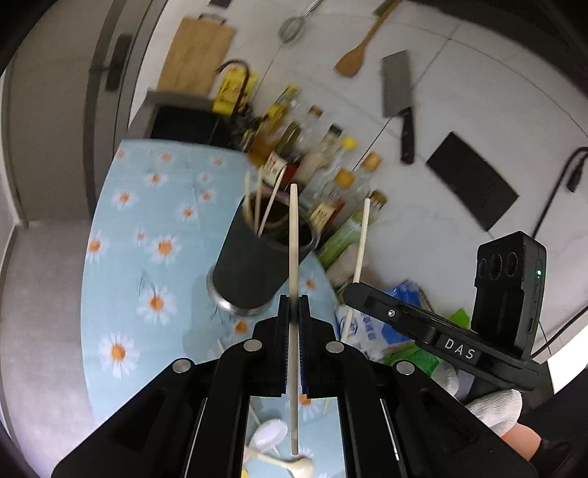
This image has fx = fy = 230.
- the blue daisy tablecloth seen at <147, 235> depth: 341 mm
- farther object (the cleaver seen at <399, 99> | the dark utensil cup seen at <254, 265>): the cleaver
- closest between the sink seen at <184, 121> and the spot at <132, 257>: the spot at <132, 257>
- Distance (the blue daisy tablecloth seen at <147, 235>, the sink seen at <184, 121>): 722 mm
